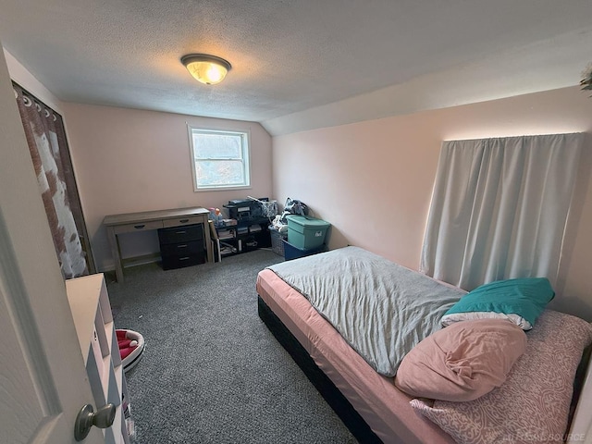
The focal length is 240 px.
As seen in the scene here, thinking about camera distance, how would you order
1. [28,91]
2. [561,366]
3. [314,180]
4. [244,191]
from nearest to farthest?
[561,366], [28,91], [314,180], [244,191]

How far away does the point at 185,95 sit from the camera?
2.55m

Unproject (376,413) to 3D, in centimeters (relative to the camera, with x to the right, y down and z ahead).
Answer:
(39, 93, 115)

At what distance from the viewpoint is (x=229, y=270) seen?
3.38 metres

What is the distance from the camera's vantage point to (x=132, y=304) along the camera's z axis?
2.55 m

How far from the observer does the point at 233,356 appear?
189cm

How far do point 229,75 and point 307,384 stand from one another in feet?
8.00

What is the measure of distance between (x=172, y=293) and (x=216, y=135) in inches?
102

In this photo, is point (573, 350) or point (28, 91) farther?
point (28, 91)

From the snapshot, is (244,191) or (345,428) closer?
(345,428)

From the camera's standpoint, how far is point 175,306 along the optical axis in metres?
2.53

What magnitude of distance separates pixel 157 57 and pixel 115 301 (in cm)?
246

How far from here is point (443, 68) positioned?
1730 millimetres

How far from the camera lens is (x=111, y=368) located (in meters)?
1.15

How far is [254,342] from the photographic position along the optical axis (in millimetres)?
2029

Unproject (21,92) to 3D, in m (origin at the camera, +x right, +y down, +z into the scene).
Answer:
(-1.86, -0.88, 1.61)

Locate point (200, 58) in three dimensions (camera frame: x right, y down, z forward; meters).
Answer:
(-0.64, -1.09, 1.59)

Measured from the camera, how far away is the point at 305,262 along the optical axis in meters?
2.55

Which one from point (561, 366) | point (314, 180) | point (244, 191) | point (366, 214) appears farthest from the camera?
point (244, 191)

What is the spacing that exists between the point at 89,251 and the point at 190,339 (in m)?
2.02

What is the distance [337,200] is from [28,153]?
3078mm

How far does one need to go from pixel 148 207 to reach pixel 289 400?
3225 mm

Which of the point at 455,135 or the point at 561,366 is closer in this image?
the point at 561,366
